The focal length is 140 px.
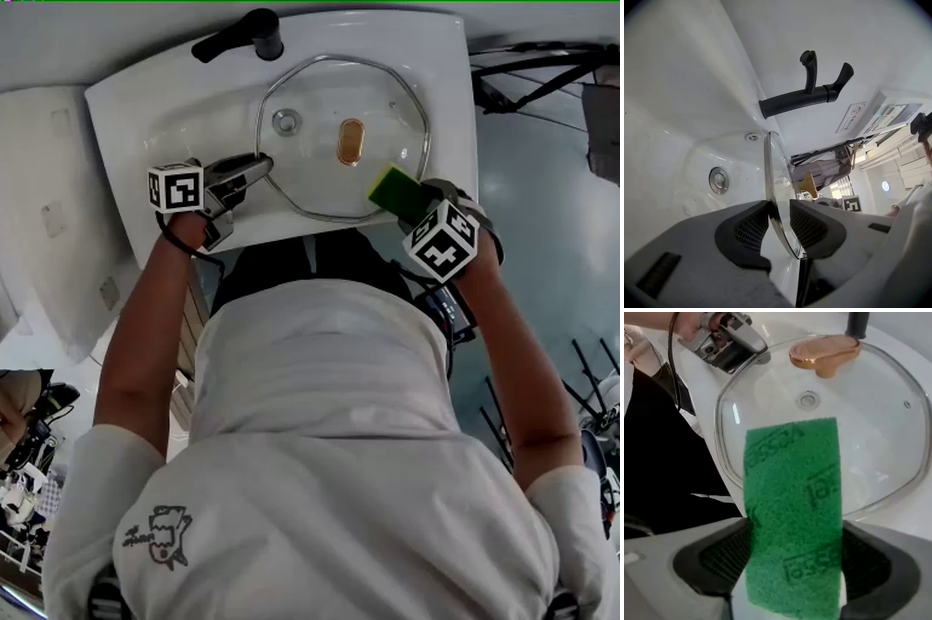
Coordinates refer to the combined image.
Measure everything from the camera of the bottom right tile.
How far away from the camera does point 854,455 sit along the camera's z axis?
0.24 metres

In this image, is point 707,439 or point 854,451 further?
point 854,451

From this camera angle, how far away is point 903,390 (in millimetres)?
145

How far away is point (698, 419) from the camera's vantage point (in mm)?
206

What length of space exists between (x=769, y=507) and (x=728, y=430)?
5.26 inches

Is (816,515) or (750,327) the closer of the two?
(816,515)

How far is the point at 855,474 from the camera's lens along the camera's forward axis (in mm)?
233

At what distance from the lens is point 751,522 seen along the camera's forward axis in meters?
0.11

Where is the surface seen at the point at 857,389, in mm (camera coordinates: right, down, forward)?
(158, -153, 224)

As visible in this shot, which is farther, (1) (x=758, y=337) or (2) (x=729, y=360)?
(2) (x=729, y=360)

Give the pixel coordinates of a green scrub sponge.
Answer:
(792,509)

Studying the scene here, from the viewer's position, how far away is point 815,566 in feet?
0.32

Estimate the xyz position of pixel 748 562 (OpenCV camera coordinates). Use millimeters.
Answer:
(-27, 83, 108)

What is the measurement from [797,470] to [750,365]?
0.23 m

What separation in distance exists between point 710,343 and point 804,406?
244 millimetres

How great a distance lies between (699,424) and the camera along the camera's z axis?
0.20 metres

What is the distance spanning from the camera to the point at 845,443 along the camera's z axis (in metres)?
0.26

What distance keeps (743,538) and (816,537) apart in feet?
0.18
